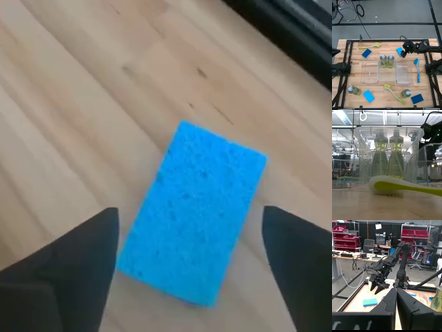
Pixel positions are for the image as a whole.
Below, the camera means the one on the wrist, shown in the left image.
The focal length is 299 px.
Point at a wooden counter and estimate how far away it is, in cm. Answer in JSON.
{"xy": [38, 120], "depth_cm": 21.6}
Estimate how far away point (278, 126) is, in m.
0.22
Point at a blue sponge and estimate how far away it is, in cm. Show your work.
Pixel: (194, 224)
Edges: (161, 291), (225, 138)
Span in pixels = sqrt((225 - 161)^2 + (291 - 138)^2) = 166 px
Actual span: about 10.2 cm
Depth = focal length * actual span / span in pixels = 299 * 10.2 / 166 = 18.4 cm
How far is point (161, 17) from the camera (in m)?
0.25
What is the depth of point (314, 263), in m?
0.07
